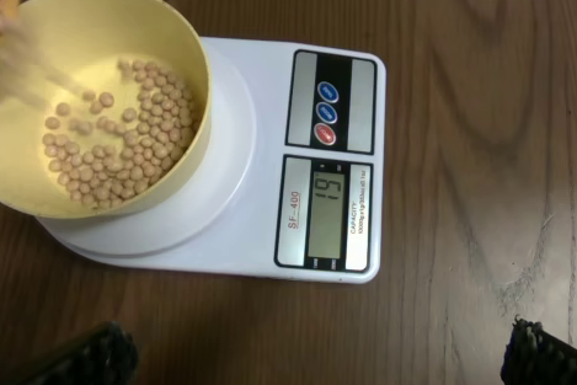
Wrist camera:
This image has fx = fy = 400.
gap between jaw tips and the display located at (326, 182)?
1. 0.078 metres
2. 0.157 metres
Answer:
2
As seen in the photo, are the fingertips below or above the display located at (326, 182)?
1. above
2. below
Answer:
2
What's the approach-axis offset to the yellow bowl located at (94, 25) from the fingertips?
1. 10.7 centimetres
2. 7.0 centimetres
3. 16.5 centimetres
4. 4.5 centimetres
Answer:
3
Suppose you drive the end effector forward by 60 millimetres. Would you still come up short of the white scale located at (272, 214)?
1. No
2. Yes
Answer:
2
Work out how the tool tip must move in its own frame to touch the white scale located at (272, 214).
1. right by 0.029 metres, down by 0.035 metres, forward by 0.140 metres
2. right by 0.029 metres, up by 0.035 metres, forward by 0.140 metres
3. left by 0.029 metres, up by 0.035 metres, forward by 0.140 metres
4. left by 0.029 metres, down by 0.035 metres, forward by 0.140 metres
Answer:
4
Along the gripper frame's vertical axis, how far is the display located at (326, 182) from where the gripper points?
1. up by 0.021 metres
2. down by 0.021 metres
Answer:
2
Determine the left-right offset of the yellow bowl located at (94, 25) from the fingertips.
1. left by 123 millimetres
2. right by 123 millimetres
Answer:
1
